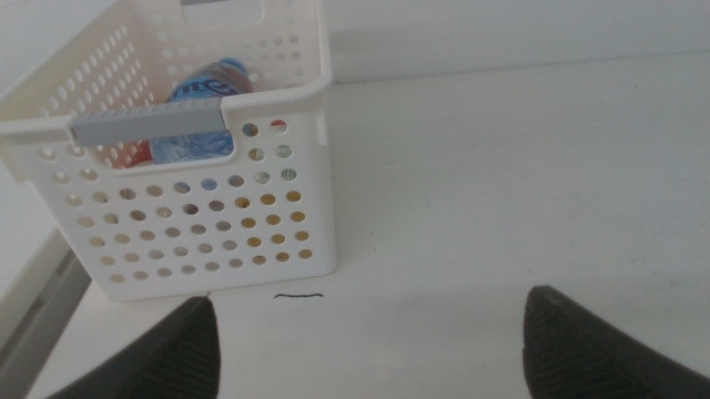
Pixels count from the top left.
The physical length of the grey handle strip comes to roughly 8 cm.
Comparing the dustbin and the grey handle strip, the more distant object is the dustbin.
